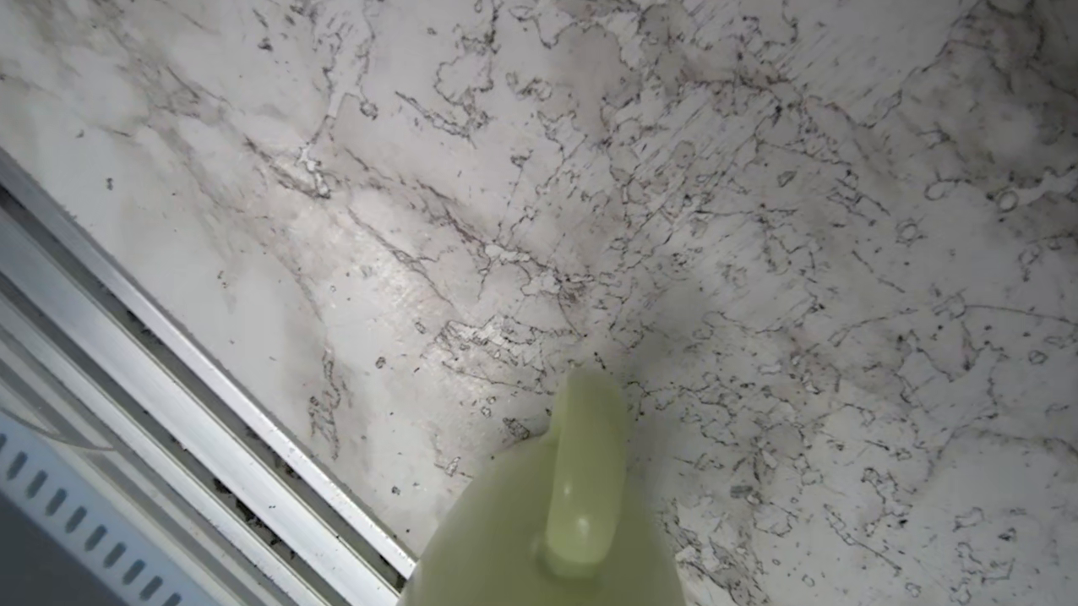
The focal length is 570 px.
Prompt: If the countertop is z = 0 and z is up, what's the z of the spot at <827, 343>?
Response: around 0.0 cm

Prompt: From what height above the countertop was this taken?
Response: around 19.1 cm

